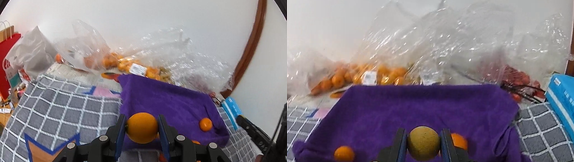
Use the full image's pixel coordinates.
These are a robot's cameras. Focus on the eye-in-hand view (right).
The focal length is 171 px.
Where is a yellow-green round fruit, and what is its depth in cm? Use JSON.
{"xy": [423, 143], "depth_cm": 10.6}
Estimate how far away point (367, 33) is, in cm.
40.4
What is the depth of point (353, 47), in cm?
50.2
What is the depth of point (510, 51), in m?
0.394
